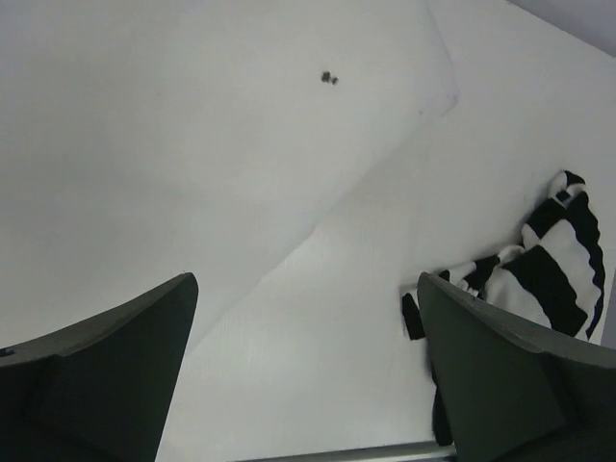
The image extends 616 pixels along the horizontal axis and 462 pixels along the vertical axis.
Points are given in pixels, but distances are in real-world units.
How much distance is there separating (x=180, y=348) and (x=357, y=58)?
0.45 m

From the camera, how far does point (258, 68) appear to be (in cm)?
43.1

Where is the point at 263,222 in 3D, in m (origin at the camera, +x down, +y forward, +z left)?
(-0.016, 0.454, 0.048)

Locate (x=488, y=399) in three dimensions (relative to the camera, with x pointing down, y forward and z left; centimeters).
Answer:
(3.9, 8.9, -4.5)

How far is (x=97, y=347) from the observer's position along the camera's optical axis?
81mm

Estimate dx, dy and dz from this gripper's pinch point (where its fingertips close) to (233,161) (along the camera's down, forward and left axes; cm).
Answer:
(-10.3, 28.2, 7.8)

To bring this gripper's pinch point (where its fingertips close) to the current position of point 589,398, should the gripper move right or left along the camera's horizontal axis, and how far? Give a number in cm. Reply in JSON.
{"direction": "right", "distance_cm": 4.6}

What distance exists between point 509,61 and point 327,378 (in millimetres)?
545

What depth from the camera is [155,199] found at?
40.8cm

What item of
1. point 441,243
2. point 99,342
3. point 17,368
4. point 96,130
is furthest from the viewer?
point 441,243

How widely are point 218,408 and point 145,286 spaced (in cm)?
18.5

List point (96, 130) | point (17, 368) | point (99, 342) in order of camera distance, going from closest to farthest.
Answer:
1. point (17, 368)
2. point (99, 342)
3. point (96, 130)

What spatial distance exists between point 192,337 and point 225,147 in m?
0.22

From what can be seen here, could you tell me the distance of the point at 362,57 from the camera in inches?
18.66

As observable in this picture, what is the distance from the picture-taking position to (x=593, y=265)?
60.9 cm

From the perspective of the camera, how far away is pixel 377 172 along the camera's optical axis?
0.50m

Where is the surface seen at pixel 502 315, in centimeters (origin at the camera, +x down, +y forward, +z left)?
(2.1, 9.6, -5.2)

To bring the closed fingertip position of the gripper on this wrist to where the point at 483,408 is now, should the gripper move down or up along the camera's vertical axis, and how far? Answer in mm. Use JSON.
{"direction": "down", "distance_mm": 26}

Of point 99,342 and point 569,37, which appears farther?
point 569,37

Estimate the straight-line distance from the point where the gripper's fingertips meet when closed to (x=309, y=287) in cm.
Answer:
34.3

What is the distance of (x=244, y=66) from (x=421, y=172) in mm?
271

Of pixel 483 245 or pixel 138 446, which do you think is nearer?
pixel 138 446

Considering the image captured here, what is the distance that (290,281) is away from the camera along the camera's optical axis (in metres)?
0.48

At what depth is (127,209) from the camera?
1.309 feet

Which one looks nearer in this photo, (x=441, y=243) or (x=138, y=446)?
(x=138, y=446)

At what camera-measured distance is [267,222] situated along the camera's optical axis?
17.92 inches

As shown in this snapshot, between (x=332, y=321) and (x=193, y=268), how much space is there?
198 millimetres
